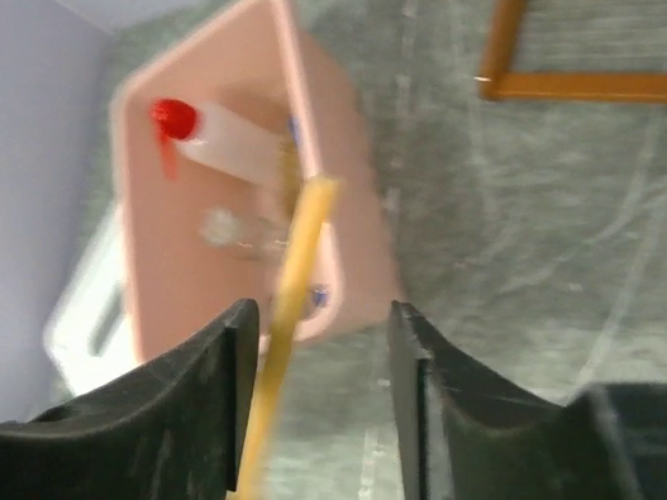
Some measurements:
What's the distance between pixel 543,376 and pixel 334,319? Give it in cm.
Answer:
~17.6 centimetres
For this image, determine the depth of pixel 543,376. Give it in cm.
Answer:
~41.1 centimetres
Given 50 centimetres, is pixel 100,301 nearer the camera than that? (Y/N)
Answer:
N
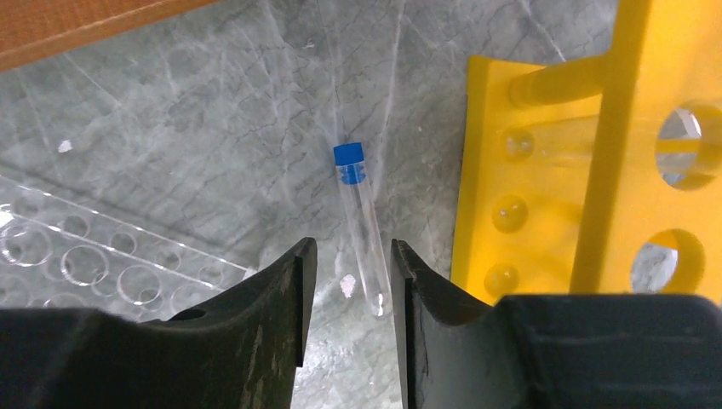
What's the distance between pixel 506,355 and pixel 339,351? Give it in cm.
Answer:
~16.0 centimetres
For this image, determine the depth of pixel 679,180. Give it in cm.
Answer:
~9.4 centimetres
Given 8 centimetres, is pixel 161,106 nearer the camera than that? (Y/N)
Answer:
N
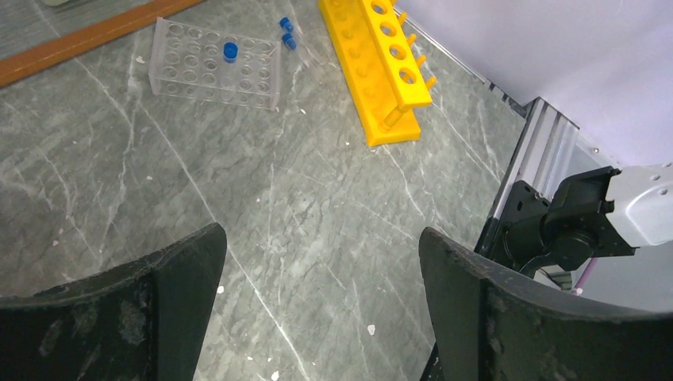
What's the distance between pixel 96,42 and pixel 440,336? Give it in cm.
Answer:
~41.4 centimetres
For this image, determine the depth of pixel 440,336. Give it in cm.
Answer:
~11.8 centimetres
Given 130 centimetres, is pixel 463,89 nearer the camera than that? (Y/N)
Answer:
Y
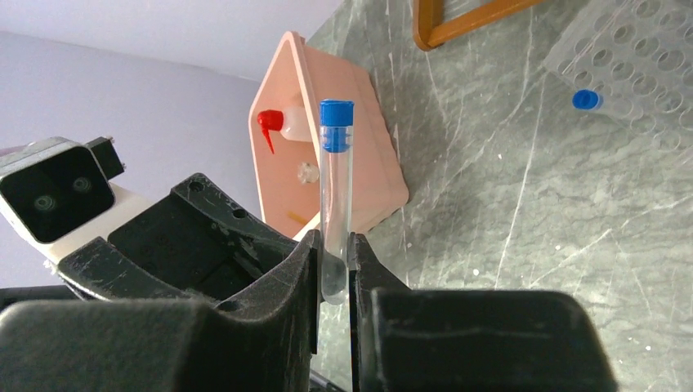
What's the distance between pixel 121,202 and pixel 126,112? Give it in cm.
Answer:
~73.1 centimetres
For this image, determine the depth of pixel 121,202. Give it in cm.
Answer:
~20.2 centimetres
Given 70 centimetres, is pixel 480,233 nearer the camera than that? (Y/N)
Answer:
Y
